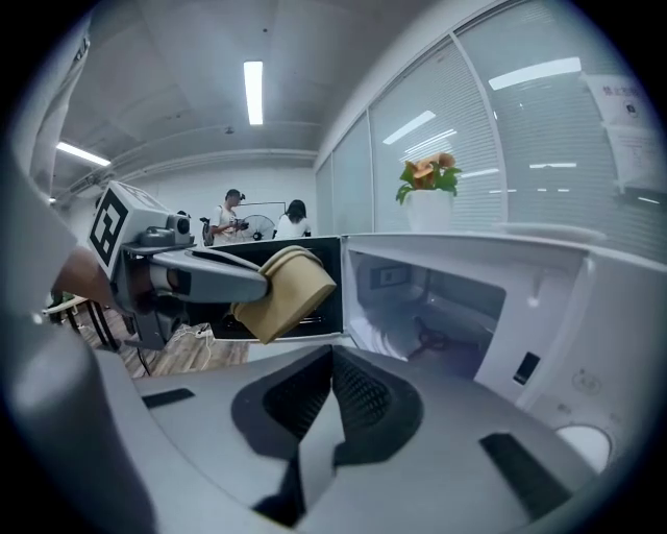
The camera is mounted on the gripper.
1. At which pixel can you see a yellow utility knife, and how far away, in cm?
Not in view
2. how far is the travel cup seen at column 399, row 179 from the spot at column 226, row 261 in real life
Not in view
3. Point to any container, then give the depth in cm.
column 290, row 290, 14.0 cm
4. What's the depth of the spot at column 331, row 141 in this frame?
212.8 cm
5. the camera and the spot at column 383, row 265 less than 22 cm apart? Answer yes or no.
No
